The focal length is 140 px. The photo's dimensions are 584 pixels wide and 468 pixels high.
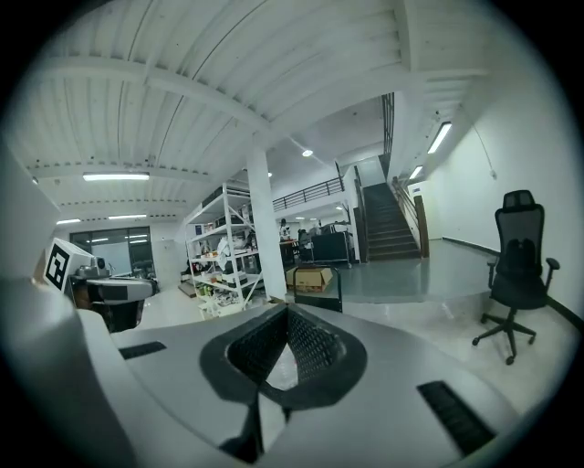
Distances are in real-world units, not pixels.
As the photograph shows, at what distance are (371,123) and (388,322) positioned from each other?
7207 millimetres

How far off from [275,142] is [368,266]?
289.9 centimetres

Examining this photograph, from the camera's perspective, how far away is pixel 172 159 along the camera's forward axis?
1.882 metres

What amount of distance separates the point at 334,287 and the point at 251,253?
53.30 inches

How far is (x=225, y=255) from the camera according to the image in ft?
5.804

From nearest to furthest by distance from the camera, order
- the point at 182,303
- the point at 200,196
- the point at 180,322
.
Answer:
the point at 180,322 → the point at 182,303 → the point at 200,196

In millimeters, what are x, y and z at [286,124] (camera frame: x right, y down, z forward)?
(-42, -1611, 1639)

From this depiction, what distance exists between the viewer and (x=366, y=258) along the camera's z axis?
2958mm

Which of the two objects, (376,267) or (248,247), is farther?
(376,267)

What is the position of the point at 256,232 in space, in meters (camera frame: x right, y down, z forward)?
(-0.481, -0.082, 2.029)

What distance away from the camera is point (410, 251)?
2.468 metres

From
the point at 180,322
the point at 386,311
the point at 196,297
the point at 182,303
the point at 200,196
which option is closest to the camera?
the point at 386,311

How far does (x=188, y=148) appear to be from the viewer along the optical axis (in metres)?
1.804

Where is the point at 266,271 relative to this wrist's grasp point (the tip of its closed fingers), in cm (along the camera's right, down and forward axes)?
(-31.9, 43.2, 188.0)

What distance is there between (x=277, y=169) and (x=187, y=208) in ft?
17.775

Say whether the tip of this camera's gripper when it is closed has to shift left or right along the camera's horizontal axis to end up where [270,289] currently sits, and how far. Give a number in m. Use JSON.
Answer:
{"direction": "left", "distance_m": 0.268}

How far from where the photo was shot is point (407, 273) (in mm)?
1773

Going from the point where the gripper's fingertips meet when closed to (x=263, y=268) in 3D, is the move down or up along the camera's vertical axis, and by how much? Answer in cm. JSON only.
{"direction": "down", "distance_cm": 39.6}

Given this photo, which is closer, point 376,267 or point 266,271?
point 266,271

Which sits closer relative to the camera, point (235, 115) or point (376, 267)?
point (235, 115)

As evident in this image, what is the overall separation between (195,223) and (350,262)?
3715 mm

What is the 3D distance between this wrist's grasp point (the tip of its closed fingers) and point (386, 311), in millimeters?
1721

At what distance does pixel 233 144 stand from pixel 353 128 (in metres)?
5.883

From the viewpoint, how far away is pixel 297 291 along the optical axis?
2.126 meters

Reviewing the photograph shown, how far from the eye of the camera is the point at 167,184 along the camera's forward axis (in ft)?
8.570

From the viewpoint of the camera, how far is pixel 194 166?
93.13 inches

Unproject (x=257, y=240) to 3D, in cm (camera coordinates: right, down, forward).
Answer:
(-46.7, 4.1, 202.9)
